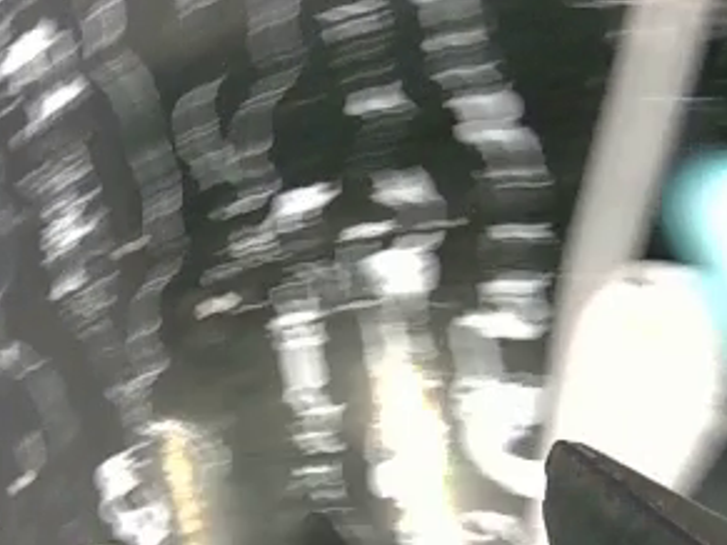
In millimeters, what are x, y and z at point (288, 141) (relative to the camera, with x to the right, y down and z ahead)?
(-30, -50, 384)

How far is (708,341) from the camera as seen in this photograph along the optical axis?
0.29 m

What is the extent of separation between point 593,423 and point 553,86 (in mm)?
115

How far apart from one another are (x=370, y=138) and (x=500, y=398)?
10.7 cm

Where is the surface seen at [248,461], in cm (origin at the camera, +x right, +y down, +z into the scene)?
(-4.7, 7.7, 39.3)

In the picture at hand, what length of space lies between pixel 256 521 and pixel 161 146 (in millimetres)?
160

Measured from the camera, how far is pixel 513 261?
0.35m

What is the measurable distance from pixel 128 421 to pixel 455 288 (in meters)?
0.16

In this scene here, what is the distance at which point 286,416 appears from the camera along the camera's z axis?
38.6cm

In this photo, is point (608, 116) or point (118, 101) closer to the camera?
point (608, 116)

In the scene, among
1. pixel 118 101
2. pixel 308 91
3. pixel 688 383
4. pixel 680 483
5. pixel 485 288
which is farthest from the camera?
pixel 118 101

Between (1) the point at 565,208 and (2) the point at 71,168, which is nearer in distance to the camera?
(1) the point at 565,208

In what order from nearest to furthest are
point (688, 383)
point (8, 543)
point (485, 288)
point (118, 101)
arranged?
point (688, 383) → point (485, 288) → point (118, 101) → point (8, 543)

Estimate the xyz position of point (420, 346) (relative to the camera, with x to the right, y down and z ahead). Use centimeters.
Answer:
(2.1, 2.8, 36.4)

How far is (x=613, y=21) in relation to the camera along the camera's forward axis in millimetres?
337

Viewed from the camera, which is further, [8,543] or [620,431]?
[8,543]

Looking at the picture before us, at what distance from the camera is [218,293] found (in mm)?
397

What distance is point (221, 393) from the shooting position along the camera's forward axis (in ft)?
1.30

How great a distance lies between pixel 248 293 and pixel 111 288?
0.224ft

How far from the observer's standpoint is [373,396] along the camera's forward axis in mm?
372

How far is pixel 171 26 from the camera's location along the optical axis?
40.3 centimetres

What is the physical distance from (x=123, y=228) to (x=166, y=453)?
3.85 inches

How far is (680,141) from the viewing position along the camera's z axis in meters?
0.33
